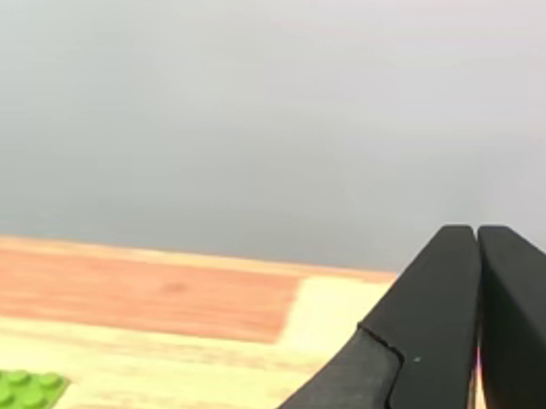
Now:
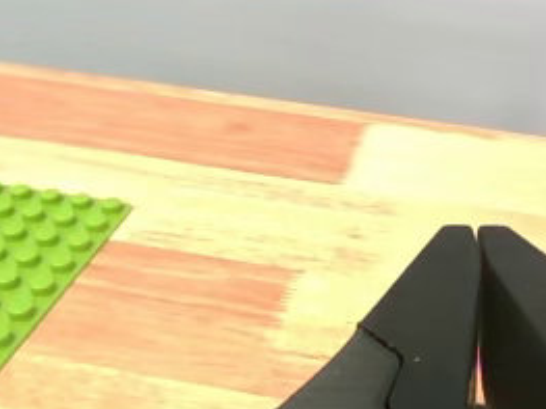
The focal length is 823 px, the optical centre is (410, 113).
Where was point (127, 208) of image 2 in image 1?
[64, 383]
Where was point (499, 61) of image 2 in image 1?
[437, 190]
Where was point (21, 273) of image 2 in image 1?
out of view
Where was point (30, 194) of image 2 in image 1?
out of view
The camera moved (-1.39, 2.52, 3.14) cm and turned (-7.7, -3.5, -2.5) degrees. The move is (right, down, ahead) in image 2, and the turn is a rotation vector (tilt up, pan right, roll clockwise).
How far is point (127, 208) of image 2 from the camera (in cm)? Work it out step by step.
In image 1: (64, 383)
Lens distortion: small
Without the rotation = (64, 383) rotated by (7.7, 3.5, 2.5) degrees = (123, 247)
Parallax in y = 247 - 208 = 39 px
Pixels from centre = 247 - 113 = 134 px
Depth = (focal length · move down - pixels from centre · move ahead) / parallax = (823 · 2.52 - 134 · 3.14) / 39 = (2073.96 - 420.76) / 39 = 1653.2 / 39 = 42.4 cm
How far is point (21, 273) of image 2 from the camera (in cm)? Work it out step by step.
In image 1: out of view, so can't triangulate
Depth ≈ 36.1 cm
